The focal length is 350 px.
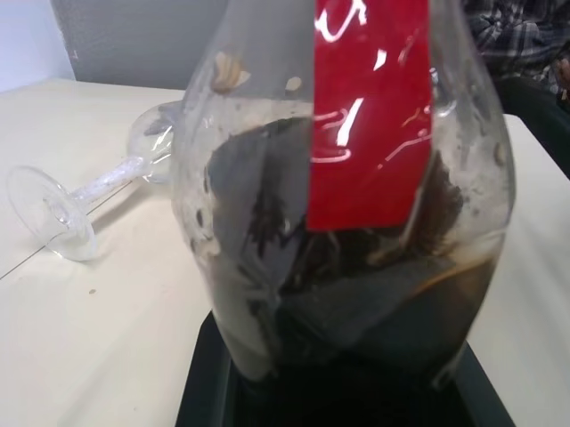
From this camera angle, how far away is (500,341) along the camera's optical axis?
190 millimetres

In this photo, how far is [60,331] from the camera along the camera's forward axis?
198 mm

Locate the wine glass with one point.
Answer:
[111, 175]

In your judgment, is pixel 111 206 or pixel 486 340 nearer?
pixel 486 340

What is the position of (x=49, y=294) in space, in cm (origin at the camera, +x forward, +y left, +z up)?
(22.3, 15.2, -5.3)

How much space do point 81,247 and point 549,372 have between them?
291 millimetres

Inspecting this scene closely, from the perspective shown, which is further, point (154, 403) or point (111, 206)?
point (111, 206)

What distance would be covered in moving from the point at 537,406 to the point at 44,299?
0.905 ft

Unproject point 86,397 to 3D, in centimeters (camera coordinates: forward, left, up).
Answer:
(16.7, 9.6, -8.9)

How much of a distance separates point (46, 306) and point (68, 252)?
47 millimetres

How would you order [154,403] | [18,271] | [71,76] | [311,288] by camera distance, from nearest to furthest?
[311,288], [154,403], [18,271], [71,76]

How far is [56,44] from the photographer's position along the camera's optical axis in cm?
75.0

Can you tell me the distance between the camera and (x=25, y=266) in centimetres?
24.4

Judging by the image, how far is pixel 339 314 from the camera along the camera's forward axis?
0.284ft

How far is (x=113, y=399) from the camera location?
0.165 m

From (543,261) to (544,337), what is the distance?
0.069 meters

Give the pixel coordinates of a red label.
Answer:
(370,108)

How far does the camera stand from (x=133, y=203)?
0.306 metres

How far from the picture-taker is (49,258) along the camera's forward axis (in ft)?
0.824
